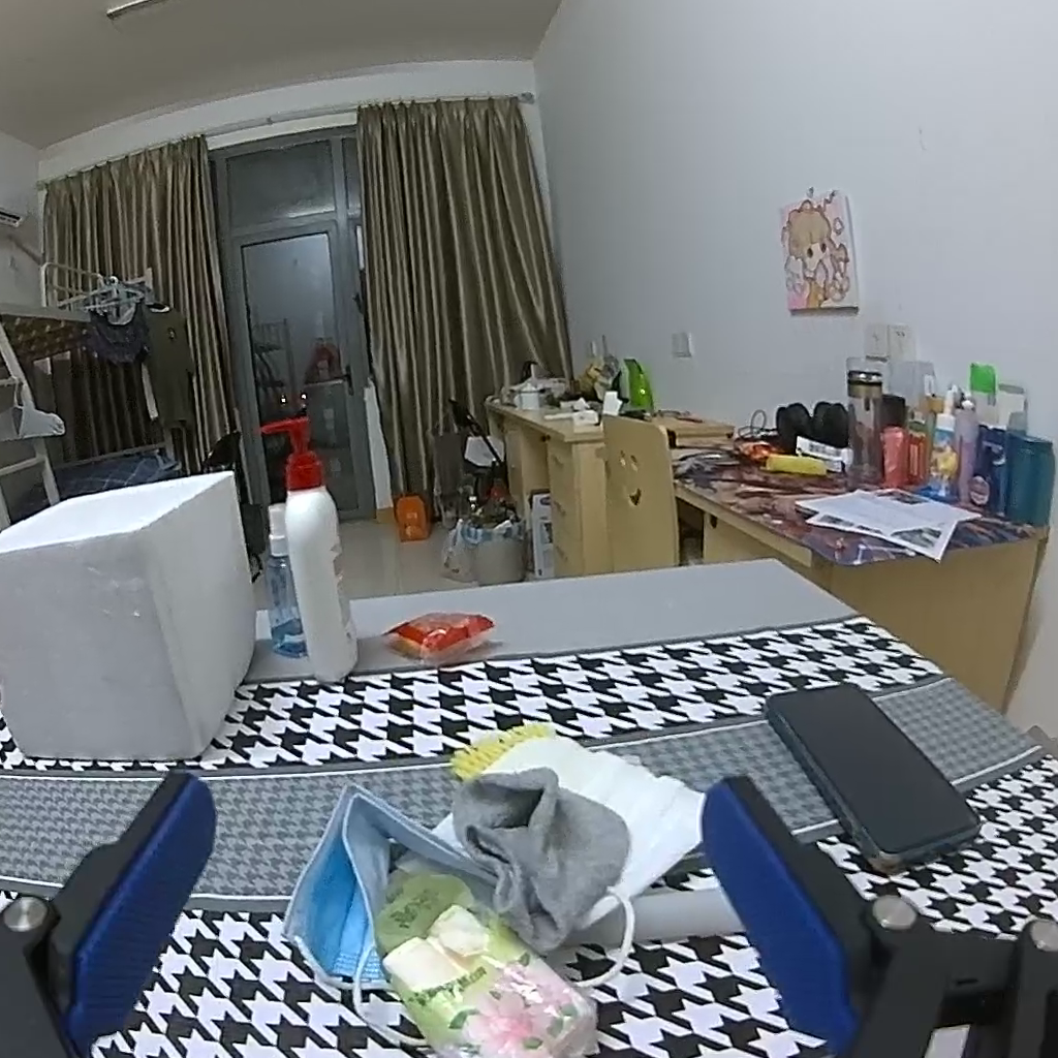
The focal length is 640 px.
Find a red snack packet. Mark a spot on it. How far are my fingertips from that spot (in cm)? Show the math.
Where the fingertips would meet: pixel (461, 777), depth ≈ 12.9 cm
Red snack packet: pixel (440, 635), depth ≈ 49.1 cm
Forward = object depth − fingertip depth = 49.1 − 12.9 = 36.2 cm
Right of the fingertips ≈ -1.3 cm
Down from the fingertips ≈ -1.1 cm
Straight-line distance = √(forward² + right² + down²) = √(36.2² + (-1.3)² + (-1.1)²) = 36.2 cm
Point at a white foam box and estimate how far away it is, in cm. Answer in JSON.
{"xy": [115, 611], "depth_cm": 34.6}
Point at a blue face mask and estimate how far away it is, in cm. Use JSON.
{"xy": [343, 881], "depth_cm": 24.9}
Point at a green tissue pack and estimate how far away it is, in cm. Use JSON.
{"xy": [488, 994], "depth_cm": 19.2}
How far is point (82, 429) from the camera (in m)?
3.562
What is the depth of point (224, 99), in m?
2.930
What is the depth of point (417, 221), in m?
3.366
